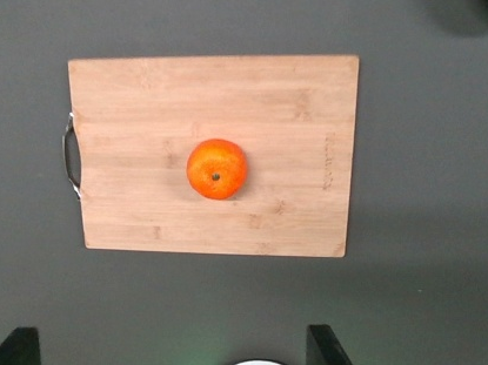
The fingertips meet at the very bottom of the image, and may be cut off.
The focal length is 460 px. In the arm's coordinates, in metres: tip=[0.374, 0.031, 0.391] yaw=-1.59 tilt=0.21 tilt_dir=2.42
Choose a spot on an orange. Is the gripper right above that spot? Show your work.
Orange: pixel (216, 163)
Spot straight below the gripper: (235, 165)
Gap right in the picture ≈ -0.019 m
Gap up in the picture ≈ 0.002 m
Picture right, in the arm's axes = (cos(yaw), sin(yaw)) = (cos(-1.59), sin(-1.59)) = (-0.019, -1.000)
Picture up, in the arm's axes = (-sin(yaw), cos(yaw)) = (1.000, -0.019)
Move = gap right * picture right + gap up * picture up = -0.019 * (-0.019, -1.000) + 0.002 * (1.000, -0.019) = (0.002, 0.019) m
Goal = tip + move = (0.374, 0.031) + (0.002, 0.019) = (0.376, 0.050) m
Length of the move = sqrt(0.002^2 + 0.019^2) = 0.019 m
Lined up (within 0.02 m)? 0.019 < 0.02, so yes
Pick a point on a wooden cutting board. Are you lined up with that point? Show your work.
Wooden cutting board: pixel (144, 113)
Spot straight below the gripper: (235, 165)
Gap right in the picture ≈ -0.110 m
Gap up in the picture ≈ 0.051 m
Picture right, in the arm's axes = (cos(yaw), sin(yaw)) = (cos(-1.59), sin(-1.59)) = (-0.019, -1.000)
Picture up, in the arm's axes = (-sin(yaw), cos(yaw)) = (1.000, -0.019)
Move = gap right * picture right + gap up * picture up = -0.110 * (-0.019, -1.000) + 0.051 * (1.000, -0.019) = (0.053, 0.109) m
Goal = tip + move = (0.374, 0.031) + (0.053, 0.109) = (0.427, 0.140) m
Length of the move = sqrt(0.053^2 + 0.109^2) = 0.121 m
Lined up (within 0.02 m)? 0.121 >= 0.02, so no
